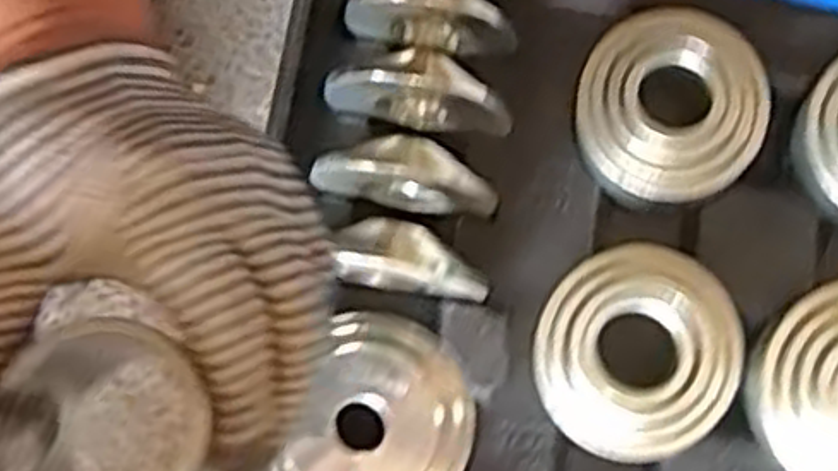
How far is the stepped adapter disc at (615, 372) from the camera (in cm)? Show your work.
Edge pixels: (637, 244), (637, 465)
True size ≈ 8.6 cm
Apparent size = 465 − 244 = 221 px
Focal length ≈ 1120 px
Depth = focal length × true size ÷ apparent size = 1120 × 8.6 ÷ 221 = 43.6 cm
